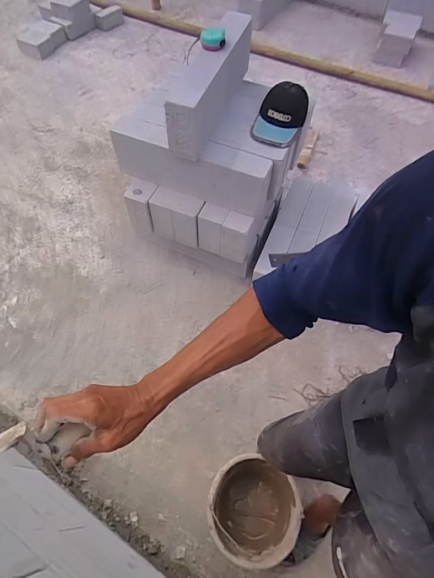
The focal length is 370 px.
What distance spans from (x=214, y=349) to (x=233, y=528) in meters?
1.062

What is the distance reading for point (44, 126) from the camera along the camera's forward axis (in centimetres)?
249.1

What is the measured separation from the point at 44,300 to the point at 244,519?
4.108 feet

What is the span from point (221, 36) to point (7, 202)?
1476 mm

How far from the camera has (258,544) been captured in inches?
47.16

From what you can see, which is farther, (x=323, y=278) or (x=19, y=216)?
(x=19, y=216)

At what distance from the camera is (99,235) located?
192.0 centimetres

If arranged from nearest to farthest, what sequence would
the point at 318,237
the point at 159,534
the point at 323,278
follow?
the point at 323,278, the point at 159,534, the point at 318,237

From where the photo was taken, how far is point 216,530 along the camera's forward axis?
1086 millimetres

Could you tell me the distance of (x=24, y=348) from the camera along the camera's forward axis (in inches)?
62.82

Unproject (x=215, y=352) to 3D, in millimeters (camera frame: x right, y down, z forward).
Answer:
(-2, 79, 461)

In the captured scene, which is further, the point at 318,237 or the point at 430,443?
the point at 318,237

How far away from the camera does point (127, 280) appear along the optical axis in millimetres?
1771

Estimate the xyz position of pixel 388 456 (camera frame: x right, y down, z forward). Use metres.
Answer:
(0.216, 0.211, 0.463)

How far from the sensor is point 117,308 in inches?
66.43

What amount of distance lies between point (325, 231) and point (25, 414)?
1496 mm

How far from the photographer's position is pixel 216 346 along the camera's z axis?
1.513ft

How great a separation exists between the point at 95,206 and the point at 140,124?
0.771 metres

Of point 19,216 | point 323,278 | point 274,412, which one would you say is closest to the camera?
point 323,278

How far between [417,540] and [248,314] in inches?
12.54

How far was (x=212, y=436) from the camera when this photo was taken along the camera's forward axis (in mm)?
1384

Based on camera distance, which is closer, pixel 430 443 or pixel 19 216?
pixel 430 443

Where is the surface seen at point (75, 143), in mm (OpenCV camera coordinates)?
(-911, -936, 2375)
